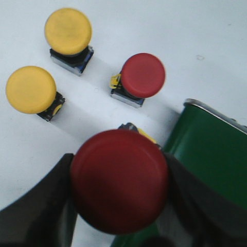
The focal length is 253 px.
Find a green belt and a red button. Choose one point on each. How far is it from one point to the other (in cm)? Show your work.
Green belt: pixel (223, 159), depth ≈ 21.5 cm
Red button: pixel (119, 178), depth ≈ 9.5 cm
Gap across the image ≈ 9.1 cm
Depth gap = 21.5 - 9.5 = 12.0 cm
Straight-line distance = √(gap across the image² + depth gap²) = √(9.1² + 12.0²) = 15.1 cm
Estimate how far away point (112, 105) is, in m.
0.28
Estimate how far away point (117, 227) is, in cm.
9.2
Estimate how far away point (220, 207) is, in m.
0.07
